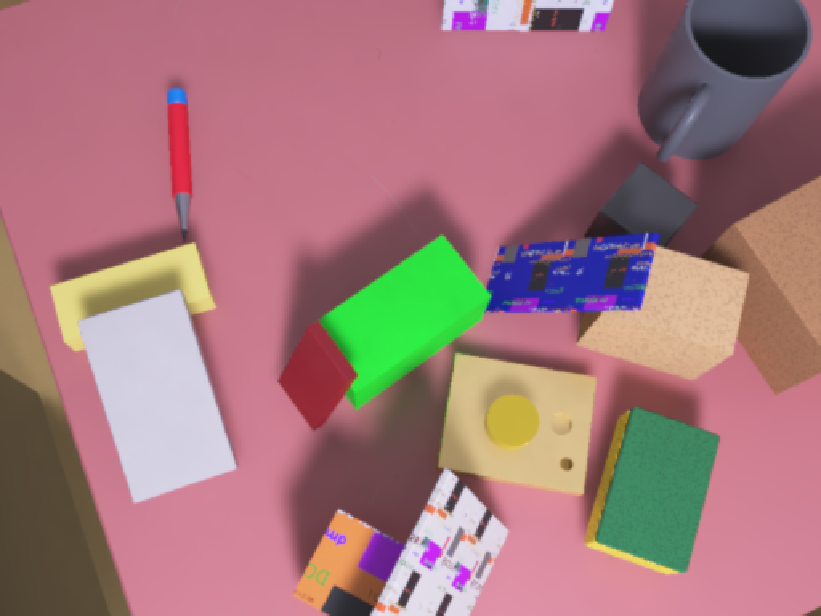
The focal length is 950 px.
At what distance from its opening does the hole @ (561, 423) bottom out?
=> 0.5cm
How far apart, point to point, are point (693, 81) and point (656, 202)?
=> 8.2cm
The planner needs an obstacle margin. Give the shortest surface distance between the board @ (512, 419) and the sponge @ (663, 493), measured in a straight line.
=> 1.1cm
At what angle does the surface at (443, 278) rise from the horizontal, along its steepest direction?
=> 0 degrees
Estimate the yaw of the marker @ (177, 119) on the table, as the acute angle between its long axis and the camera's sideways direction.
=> 83 degrees
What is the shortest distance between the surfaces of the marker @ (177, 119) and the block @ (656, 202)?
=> 27.9cm
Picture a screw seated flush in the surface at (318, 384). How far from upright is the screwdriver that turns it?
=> 68 degrees
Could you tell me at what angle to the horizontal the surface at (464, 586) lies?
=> 64 degrees
